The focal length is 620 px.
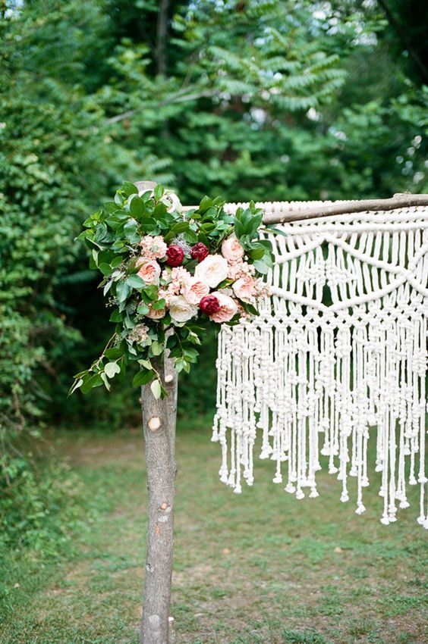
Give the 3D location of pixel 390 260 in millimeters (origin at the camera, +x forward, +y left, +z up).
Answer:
(4223, -1204, 422)

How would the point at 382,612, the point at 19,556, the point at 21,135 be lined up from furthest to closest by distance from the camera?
the point at 21,135, the point at 19,556, the point at 382,612

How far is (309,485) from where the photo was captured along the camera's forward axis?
2.07m

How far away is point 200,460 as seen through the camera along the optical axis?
5.22 m

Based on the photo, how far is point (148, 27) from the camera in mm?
6004

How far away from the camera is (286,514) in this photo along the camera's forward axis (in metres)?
3.92

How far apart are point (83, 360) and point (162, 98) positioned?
2.89 m

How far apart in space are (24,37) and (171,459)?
2971 millimetres

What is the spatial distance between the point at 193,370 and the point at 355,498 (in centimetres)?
269

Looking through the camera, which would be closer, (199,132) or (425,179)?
(425,179)

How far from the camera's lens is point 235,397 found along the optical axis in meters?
2.11

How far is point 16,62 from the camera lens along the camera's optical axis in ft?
12.4

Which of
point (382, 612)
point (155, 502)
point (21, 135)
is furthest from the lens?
point (21, 135)

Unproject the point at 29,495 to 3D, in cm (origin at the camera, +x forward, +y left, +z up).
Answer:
(362, 108, -102)

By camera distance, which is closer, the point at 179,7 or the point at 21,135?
the point at 21,135

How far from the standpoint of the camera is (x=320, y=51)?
4.42 metres

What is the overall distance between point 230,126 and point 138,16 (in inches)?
51.4

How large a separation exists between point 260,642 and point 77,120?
3.34 m

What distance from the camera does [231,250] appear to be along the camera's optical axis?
1.92 meters

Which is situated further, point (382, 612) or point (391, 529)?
point (391, 529)

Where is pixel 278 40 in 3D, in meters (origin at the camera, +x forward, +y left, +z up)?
(4.23, -0.44, 1.93)

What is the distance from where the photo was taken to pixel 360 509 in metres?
2.05

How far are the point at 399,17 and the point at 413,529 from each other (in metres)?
3.66
